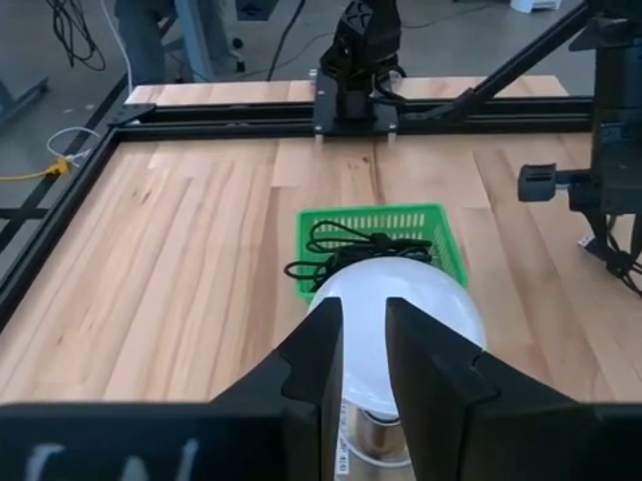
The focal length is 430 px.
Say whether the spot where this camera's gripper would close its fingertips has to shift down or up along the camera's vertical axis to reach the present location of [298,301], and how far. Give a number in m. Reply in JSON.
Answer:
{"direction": "down", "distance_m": 0.042}

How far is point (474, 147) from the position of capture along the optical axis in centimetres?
62.2

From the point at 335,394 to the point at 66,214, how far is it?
0.568m

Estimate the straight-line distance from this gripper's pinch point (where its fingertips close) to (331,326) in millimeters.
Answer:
25

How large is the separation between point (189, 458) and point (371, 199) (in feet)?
1.722

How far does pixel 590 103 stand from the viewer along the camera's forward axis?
0.654 m

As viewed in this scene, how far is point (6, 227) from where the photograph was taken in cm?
183.7

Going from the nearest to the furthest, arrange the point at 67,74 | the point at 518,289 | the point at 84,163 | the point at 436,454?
1. the point at 436,454
2. the point at 518,289
3. the point at 84,163
4. the point at 67,74

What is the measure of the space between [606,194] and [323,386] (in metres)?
0.368

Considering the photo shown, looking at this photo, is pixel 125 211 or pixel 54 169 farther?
pixel 54 169

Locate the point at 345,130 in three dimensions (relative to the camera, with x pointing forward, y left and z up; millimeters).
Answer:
(632, -36, 160)

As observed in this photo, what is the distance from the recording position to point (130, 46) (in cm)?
216.6

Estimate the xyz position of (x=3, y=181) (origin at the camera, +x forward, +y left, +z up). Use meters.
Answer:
(2.072, 1.516, 0.284)

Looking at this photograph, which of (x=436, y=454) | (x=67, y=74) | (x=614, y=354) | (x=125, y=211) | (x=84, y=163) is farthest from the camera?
(x=67, y=74)

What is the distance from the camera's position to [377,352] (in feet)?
0.707

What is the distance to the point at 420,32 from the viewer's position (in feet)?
9.696

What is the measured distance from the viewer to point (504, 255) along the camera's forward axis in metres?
0.476

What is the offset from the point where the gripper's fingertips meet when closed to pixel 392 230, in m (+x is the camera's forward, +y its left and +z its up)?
(0.360, -0.066, 0.031)

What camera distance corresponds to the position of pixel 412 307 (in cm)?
9.9

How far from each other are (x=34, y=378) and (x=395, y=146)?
20.25 inches

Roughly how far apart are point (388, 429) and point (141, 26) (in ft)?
8.138

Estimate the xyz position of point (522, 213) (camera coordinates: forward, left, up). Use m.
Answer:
(0.523, -0.246, 0.033)

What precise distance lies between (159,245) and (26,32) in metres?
3.943

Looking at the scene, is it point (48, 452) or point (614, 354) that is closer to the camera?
point (48, 452)

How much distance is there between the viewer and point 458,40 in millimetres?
2844

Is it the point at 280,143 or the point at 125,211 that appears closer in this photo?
the point at 125,211

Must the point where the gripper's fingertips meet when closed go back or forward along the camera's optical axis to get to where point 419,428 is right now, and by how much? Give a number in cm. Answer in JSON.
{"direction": "back", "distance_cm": 2.9}
